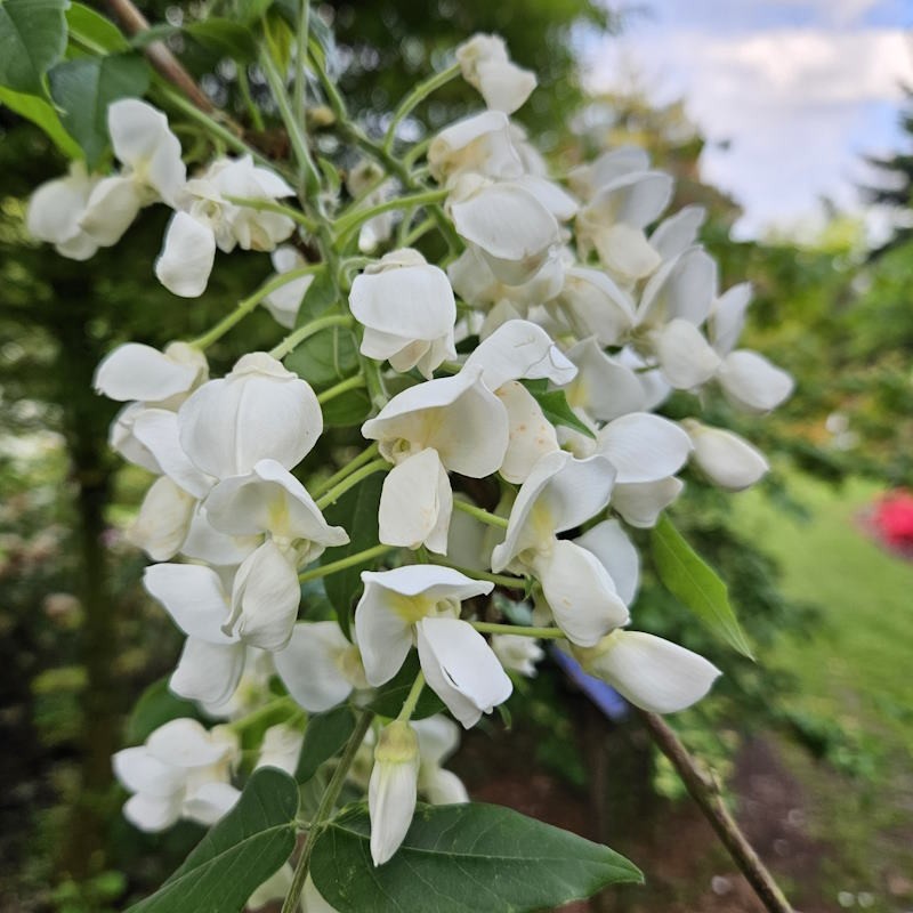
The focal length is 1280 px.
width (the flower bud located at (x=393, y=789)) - 0.3 in
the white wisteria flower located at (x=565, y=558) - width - 0.7 in
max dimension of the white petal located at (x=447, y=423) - 0.8 in
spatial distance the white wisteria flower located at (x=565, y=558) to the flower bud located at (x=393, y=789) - 1.7 in
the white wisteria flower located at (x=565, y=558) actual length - 1.1 in
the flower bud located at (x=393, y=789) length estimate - 0.8 in
